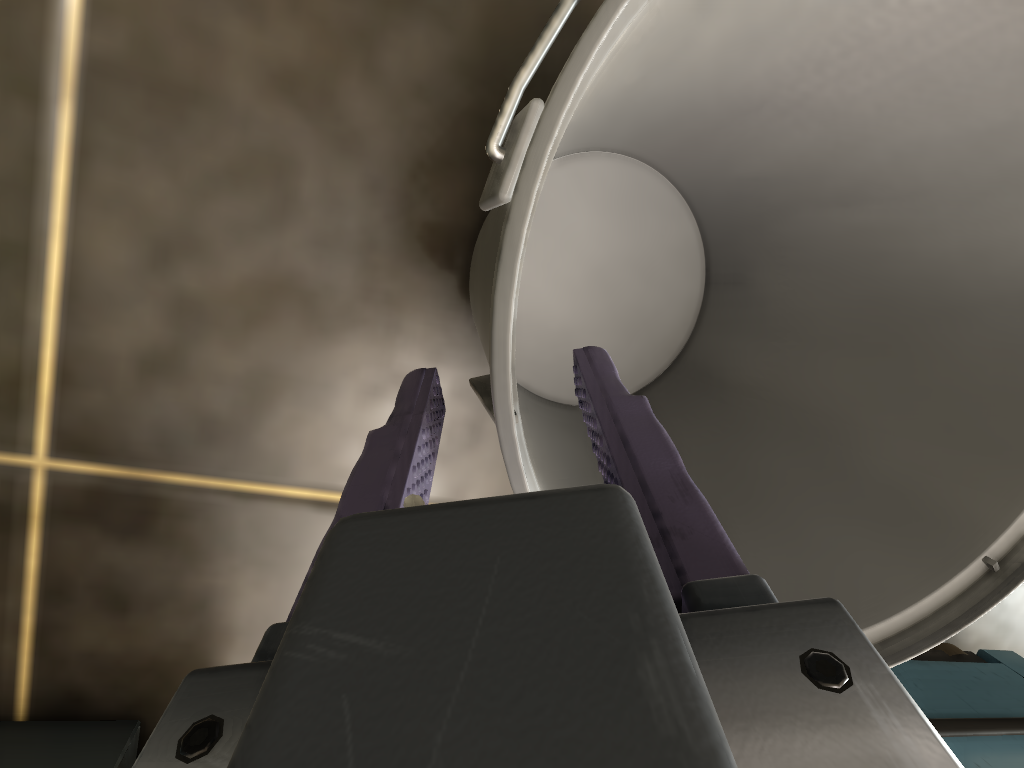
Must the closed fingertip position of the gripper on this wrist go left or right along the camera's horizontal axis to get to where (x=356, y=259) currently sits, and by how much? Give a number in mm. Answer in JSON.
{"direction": "left", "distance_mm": 111}

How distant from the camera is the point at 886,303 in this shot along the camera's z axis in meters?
0.292

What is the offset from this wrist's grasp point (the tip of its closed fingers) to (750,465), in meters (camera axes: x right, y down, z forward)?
(0.154, 0.054, 0.149)

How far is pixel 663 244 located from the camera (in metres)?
0.411

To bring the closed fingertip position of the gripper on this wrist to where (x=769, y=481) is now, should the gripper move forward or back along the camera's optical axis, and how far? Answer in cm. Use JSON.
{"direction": "forward", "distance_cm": 13.3}

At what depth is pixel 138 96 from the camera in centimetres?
30.7

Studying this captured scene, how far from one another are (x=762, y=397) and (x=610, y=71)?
0.243 m

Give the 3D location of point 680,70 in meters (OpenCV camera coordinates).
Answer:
(0.085, -0.159, 0.252)

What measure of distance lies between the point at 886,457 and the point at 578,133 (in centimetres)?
26.2

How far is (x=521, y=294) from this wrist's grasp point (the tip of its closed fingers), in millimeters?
234

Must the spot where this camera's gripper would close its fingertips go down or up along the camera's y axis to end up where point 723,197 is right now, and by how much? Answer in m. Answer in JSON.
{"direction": "up", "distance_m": 0.138}

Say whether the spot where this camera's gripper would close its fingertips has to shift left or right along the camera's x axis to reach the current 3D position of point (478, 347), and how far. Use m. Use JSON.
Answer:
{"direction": "left", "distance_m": 0.025}

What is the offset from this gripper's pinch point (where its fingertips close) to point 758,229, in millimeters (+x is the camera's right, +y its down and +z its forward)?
(181, -111, 193)

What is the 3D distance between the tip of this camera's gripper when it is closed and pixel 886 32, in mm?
219

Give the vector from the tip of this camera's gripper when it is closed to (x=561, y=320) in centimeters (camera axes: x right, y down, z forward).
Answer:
(4.2, -5.1, 23.7)

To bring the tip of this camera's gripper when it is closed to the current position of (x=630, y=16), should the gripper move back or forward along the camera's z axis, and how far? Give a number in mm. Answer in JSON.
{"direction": "back", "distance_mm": 40}

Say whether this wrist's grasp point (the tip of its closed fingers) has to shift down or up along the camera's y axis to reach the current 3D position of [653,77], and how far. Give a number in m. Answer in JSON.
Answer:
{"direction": "up", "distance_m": 0.155}

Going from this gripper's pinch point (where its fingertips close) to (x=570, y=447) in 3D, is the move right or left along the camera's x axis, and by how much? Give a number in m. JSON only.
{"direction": "right", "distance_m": 0.041}

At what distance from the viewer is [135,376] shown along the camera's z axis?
345 mm

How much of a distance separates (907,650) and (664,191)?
33.1cm
